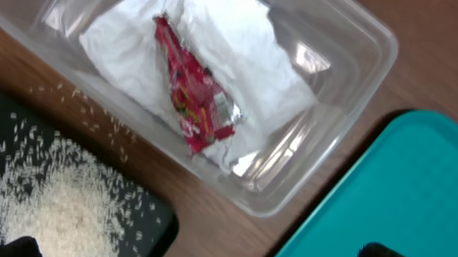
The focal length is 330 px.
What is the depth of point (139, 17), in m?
0.347
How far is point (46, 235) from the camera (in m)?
0.370
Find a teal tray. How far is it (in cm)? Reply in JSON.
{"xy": [427, 198], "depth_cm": 36.9}
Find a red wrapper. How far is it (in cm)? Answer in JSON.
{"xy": [207, 110], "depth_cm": 31.8}
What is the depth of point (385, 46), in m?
0.266
